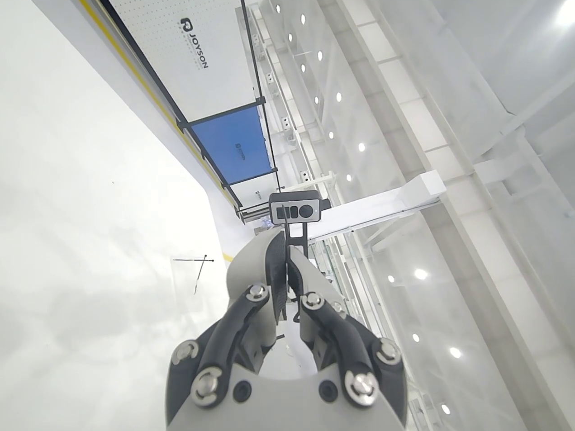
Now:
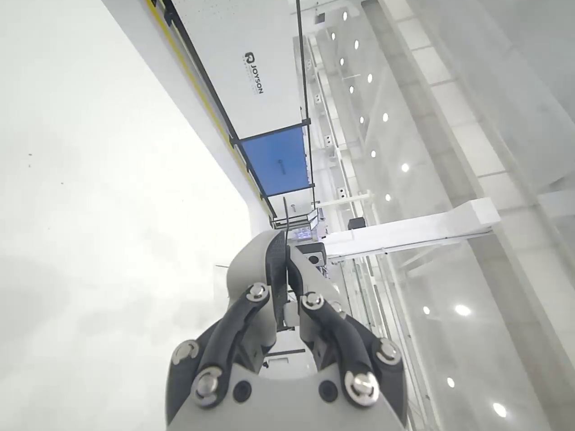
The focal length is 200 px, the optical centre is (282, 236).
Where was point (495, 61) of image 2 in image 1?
[432, 38]
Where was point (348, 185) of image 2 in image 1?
[310, 168]
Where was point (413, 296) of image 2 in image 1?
[379, 268]
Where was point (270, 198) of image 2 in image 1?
[233, 187]
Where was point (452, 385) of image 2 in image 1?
[417, 339]
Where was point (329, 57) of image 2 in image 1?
[276, 32]
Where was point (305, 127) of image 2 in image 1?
[259, 107]
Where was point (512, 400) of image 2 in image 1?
[464, 343]
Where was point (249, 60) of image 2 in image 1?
[186, 27]
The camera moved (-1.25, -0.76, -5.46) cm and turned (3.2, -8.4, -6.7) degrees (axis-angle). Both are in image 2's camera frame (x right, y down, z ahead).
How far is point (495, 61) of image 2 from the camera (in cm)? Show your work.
In image 1: (432, 38)
Lens distortion: small
With the camera's turn undone = (432, 38) rotated by (-3.2, 8.4, 6.7) degrees = (498, 55)
Parallax in y = 55 − 61 = -6 px, too small to triangulate
Estimated depth ≈ 257.4 cm
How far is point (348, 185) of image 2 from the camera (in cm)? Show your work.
In image 1: (310, 168)
Lens distortion: small
With the camera's turn undone = (310, 168) rotated by (-3.2, 8.4, 6.7) degrees = (347, 184)
Parallax in x = 347 − 348 = -1 px, too small to triangulate
Estimated depth ≈ 473.6 cm
